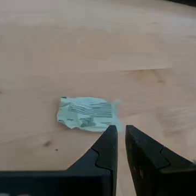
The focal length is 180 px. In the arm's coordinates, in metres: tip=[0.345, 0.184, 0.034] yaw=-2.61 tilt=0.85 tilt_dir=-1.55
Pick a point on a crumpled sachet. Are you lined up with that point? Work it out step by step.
Crumpled sachet: at (87, 114)
Where the gripper would land if lowered straight down: (92, 139)
Offset right in the image ≈ -0.004 m
Offset up in the image ≈ 0.020 m
Image right, in the arm's axes = (cos(yaw), sin(yaw)) = (cos(-2.61), sin(-2.61)) = (-0.862, -0.507)
Image up, in the arm's axes = (-sin(yaw), cos(yaw)) = (0.507, -0.862)
Move = offset right · image right + offset up · image up = -0.004 · (-0.862, -0.507) + 0.020 · (0.507, -0.862) = (0.014, -0.015) m
New position = tip + move = (0.345, 0.184) + (0.014, -0.015) = (0.359, 0.169) m
Length of the move = √(0.014² + (-0.015)²) = 0.021 m
Lined up (within 0.02 m)? 0.021 ≥ 0.02, so no
